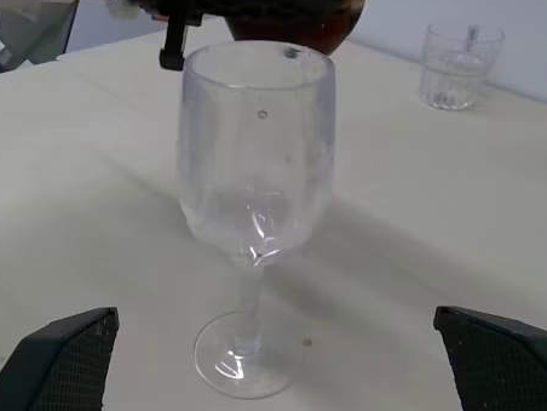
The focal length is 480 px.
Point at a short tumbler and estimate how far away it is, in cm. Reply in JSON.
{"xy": [460, 64], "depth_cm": 52.7}
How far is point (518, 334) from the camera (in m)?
0.08
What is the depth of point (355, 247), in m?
0.38
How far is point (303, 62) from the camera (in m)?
0.20
